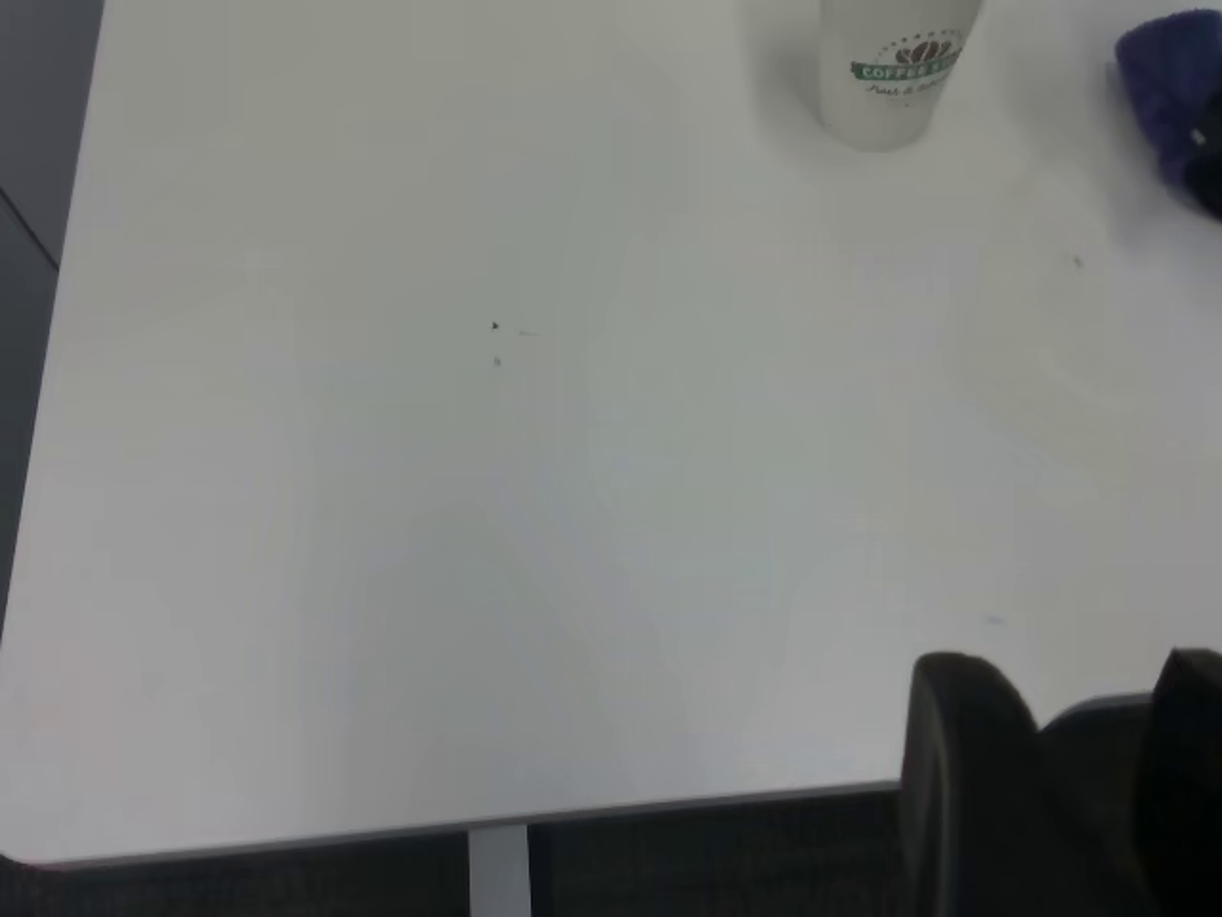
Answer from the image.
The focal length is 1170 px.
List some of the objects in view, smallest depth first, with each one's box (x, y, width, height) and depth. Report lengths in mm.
1. white paper coffee cup: [819, 0, 162, 151], 564 mm
2. dark blue cloth: [1115, 10, 107, 177], 615 mm

